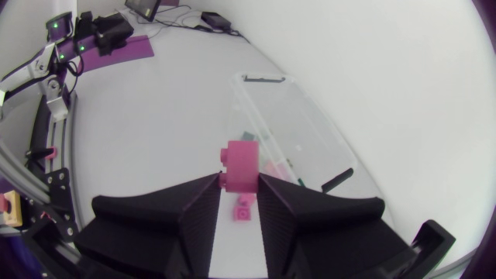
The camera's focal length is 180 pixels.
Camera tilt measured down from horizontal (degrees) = 49
